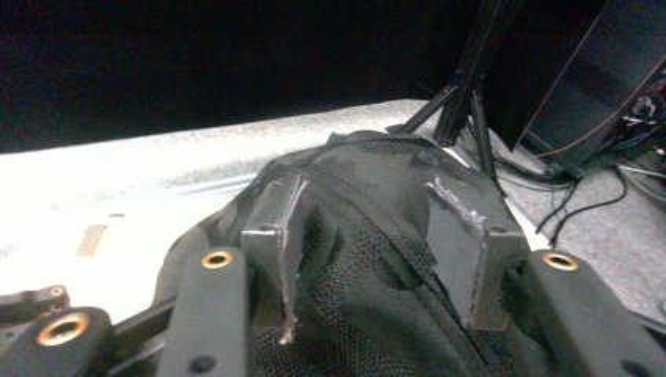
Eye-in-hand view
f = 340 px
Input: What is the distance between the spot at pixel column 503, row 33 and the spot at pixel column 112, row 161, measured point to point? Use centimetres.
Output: roughly 139.7 centimetres
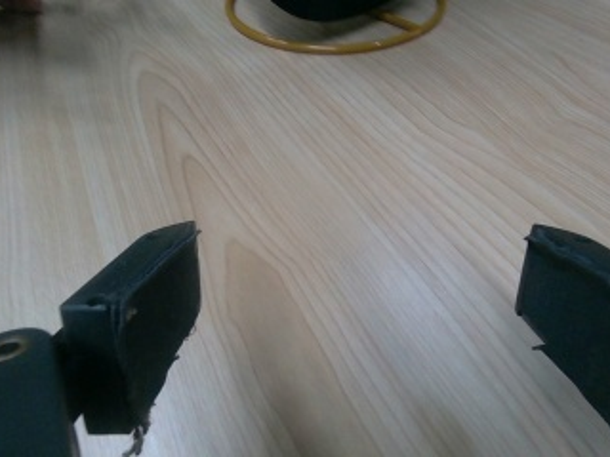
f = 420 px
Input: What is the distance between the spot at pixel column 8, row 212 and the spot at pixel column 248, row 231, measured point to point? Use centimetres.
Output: roughly 10.5 centimetres
